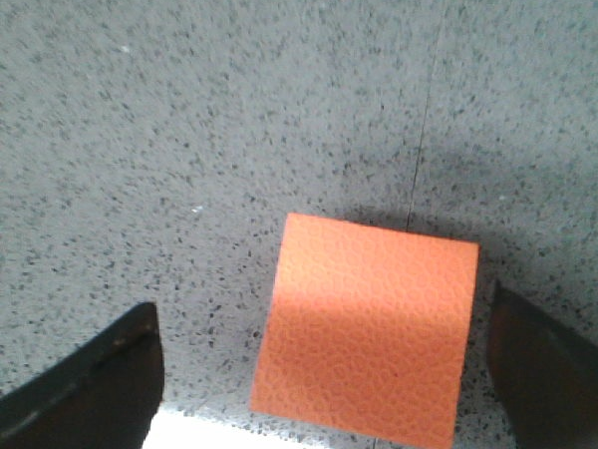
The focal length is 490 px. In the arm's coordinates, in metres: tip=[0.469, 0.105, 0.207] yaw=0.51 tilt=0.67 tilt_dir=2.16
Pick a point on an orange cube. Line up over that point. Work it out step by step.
Orange cube: pixel (362, 356)
Where the gripper would land: (334, 337)
Error right in the image ≈ 0.008 m
Error up in the image ≈ -0.006 m
Image right, in the arm's axes = (cos(yaw), sin(yaw)) = (cos(0.51), sin(0.51)) = (0.873, 0.488)
Image up, in the arm's axes = (-sin(yaw), cos(yaw)) = (-0.488, 0.873)
Move = error right × image right + error up × image up = 0.008 × (0.873, 0.488) + (-0.006) × (-0.488, 0.873) = (0.010, -0.001) m
New position = tip + move = (0.469, 0.105) + (0.010, -0.001) = (0.479, 0.104) m
Distance to move = √(0.010² + (-0.001)²) = 0.010 m
Lined up to begin with (within 0.02 m)? 0.010 < 0.02, so yes
